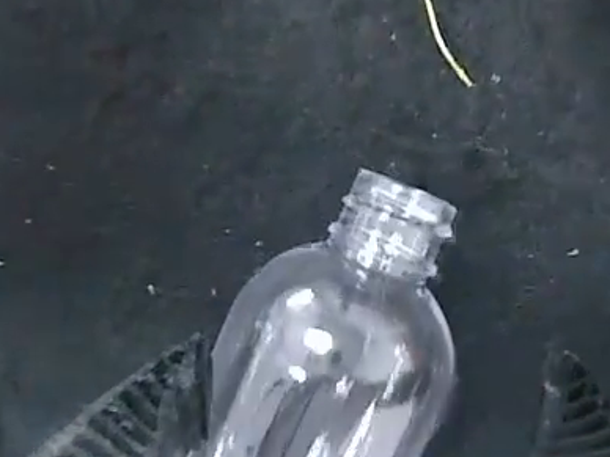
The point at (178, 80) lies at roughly 14.7 centimetres from the camera.
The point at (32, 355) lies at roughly 16.0 centimetres from the camera.
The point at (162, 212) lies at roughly 15.1 centimetres from the camera.
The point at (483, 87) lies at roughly 13.8 centimetres from the camera.
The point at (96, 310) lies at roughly 15.6 centimetres from the camera.
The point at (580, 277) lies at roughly 13.9 centimetres from the camera.
